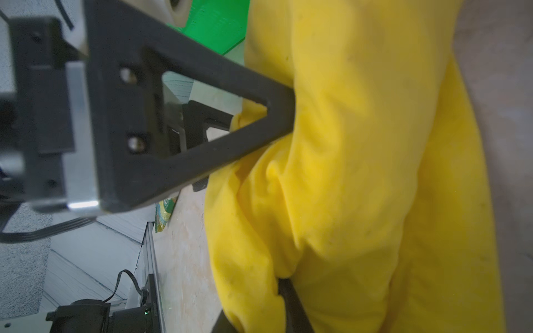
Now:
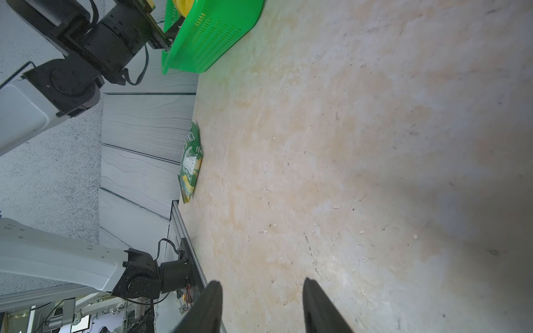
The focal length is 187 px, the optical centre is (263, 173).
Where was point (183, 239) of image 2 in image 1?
[151, 275]
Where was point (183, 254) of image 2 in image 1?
[146, 298]
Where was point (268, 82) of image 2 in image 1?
hidden
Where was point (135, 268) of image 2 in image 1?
[69, 327]
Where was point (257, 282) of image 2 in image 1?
out of view
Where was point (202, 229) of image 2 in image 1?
[172, 271]
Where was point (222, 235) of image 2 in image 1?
[193, 290]
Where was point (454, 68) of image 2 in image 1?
out of view
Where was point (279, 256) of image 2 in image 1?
out of view
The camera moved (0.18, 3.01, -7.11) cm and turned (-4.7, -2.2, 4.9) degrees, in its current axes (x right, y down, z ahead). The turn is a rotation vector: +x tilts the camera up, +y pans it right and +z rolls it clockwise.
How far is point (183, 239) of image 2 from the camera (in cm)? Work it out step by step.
Match in image 1: (151, 275)
Lens distortion: small, but non-square pixels can throw off triangulation
Depth ≈ 51.8 cm
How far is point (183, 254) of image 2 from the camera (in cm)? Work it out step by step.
Match in image 1: (146, 298)
Lens distortion: small, but non-square pixels can throw off triangulation
Depth ≈ 49.3 cm
